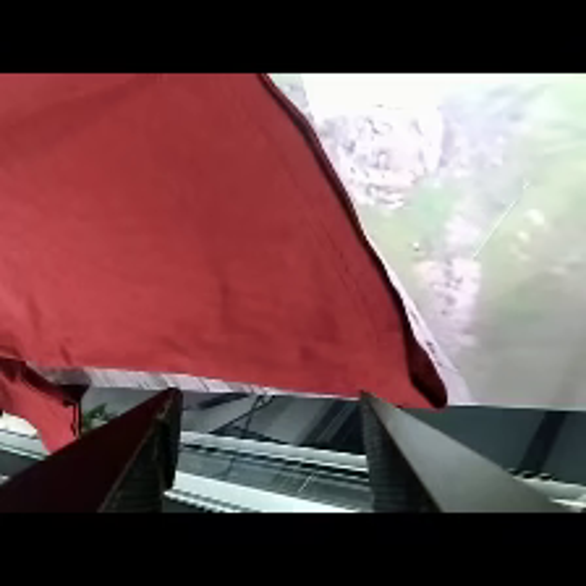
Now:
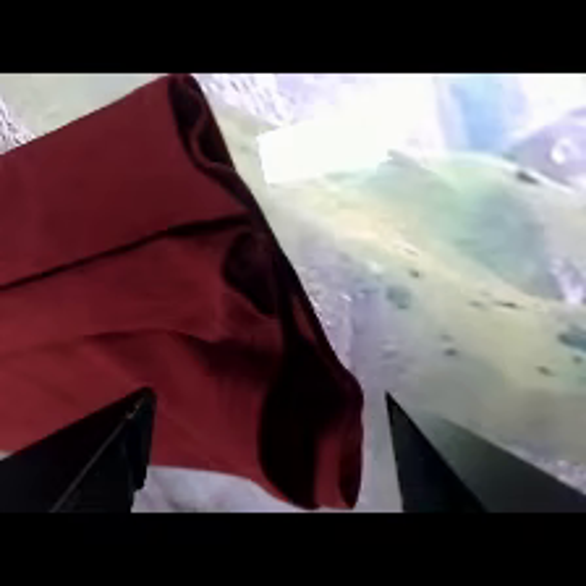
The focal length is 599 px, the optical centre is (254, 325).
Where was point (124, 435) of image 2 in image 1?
on the gripper
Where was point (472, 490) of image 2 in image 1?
on the gripper
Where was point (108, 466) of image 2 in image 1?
on the gripper
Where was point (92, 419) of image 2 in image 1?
on the gripper
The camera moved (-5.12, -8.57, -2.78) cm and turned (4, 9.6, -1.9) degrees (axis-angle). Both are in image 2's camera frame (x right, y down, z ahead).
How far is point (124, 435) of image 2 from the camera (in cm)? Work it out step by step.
Same point in image 1: it moves with the camera, so can't triangulate
Depth ≈ 14.1 cm
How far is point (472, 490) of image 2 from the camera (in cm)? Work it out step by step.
Same point in image 1: it moves with the camera, so can't triangulate
Depth ≈ 11.1 cm
